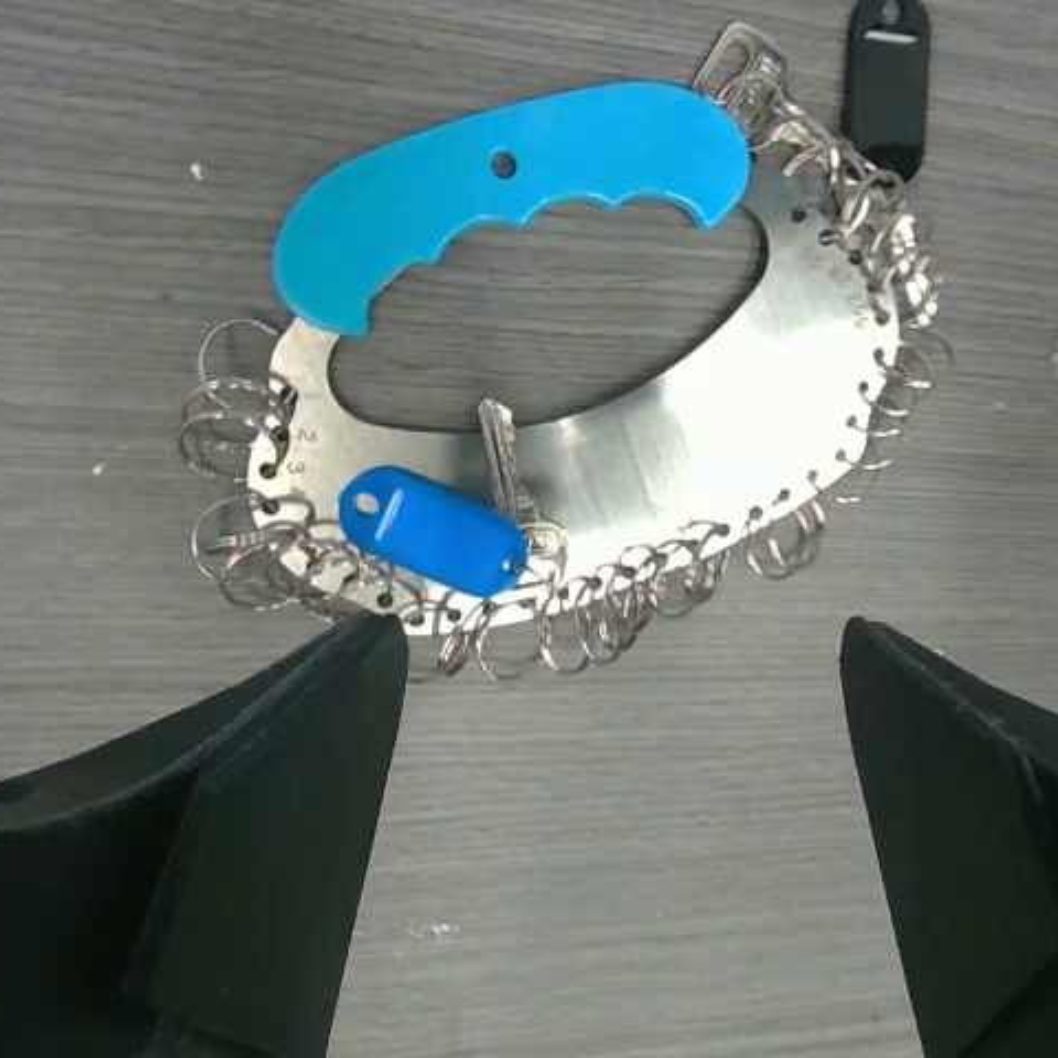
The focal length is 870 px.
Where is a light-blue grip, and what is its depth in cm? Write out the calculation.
Position in the image: (607, 144)
Opposite edges: (274, 269), (737, 125)
Apparent size = √((737 − 274)² + (269 − 125)²) = 485 px
Physical size ≈ 11.5 cm
Distance = focal length × physical size ÷ apparent size = 870 × 11.5 ÷ 485 = 20.6 cm
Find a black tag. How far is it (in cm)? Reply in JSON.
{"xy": [891, 34], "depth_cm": 21.8}
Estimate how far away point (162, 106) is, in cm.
18.7
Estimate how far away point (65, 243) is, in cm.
18.9
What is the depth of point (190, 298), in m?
0.20
